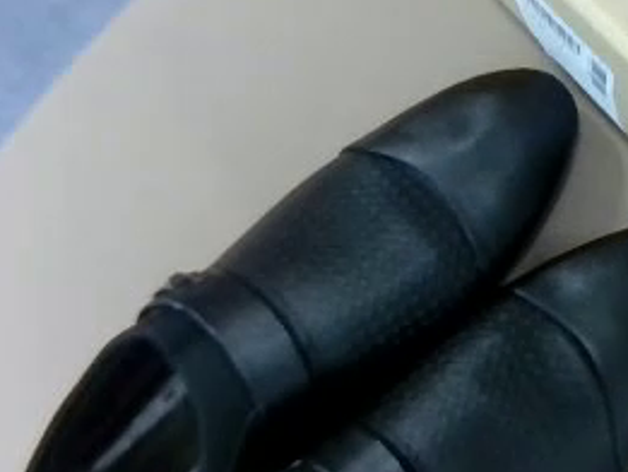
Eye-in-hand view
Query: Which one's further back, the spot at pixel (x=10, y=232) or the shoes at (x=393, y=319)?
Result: The spot at pixel (x=10, y=232) is more distant.
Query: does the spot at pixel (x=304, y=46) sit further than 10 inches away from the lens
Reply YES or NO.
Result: YES
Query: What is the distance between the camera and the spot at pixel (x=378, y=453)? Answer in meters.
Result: I'd estimate 0.278 meters.
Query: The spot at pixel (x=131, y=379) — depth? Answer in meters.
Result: Looks like 0.302 meters.
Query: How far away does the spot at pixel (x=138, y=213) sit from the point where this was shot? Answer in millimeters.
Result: It's roughly 424 millimeters from the lens.
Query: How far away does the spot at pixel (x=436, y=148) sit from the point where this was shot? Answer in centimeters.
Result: 32.4 centimeters.
